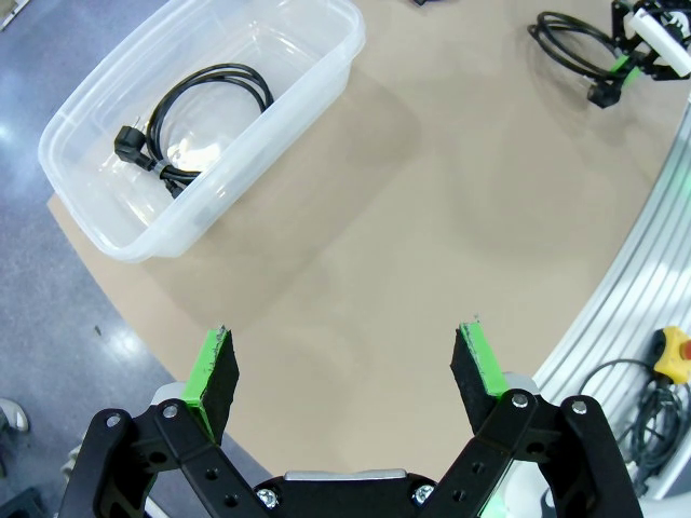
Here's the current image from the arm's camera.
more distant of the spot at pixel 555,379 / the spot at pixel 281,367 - The spot at pixel 555,379
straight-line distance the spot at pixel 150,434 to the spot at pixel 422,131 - 16 inches
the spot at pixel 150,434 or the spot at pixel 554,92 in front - The spot at pixel 150,434
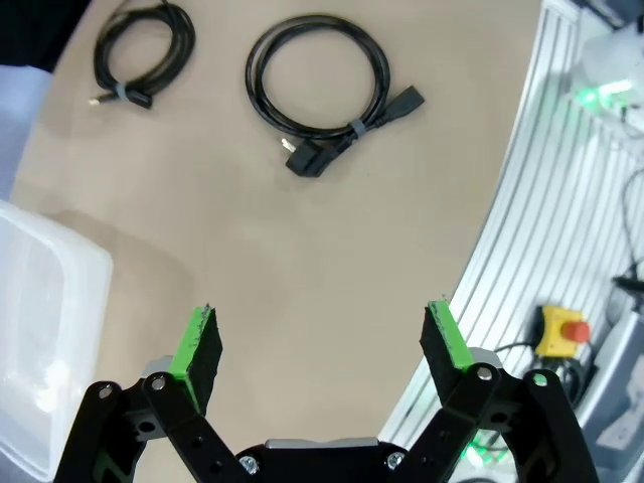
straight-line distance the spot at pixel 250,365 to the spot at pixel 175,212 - 8 inches
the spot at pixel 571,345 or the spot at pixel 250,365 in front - The spot at pixel 250,365
